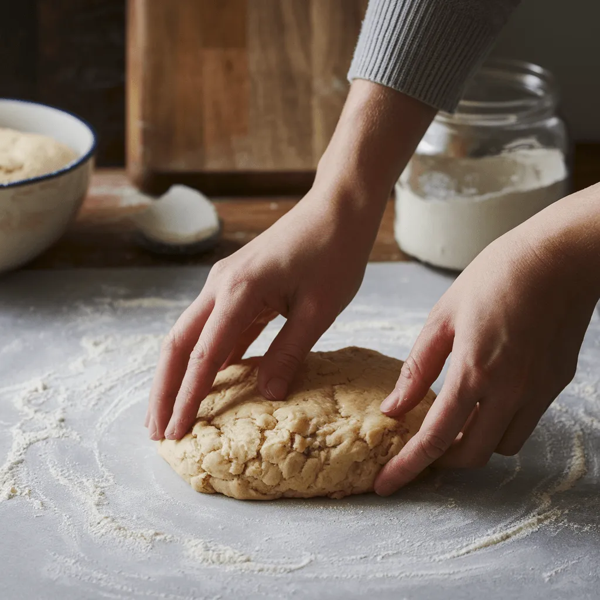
Input: Depth reading at the glass jar @ (x=484, y=167)?
Output: About 0.987 m
Input: What's the distance to the ball of dough @ (x=296, y=431) from the camera position?
Output: About 0.735 m
Input: Does the glass jar @ (x=484, y=167) measure less than 0.06 m from side to side? Answer yes or no.
Output: No
Input: Longest side of the glass jar @ (x=484, y=167) — how long?
Output: About 0.175 m
